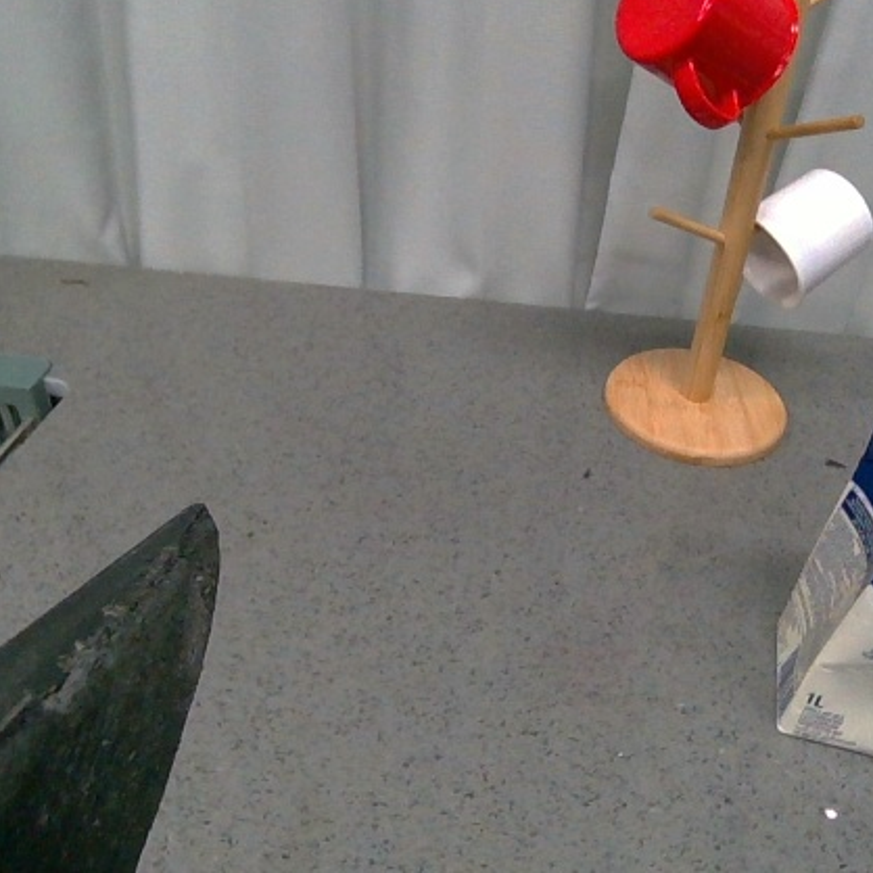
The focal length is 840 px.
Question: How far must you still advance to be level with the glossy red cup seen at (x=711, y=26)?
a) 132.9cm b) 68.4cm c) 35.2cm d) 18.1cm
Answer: c)

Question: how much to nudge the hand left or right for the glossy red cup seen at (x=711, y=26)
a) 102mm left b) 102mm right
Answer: b)

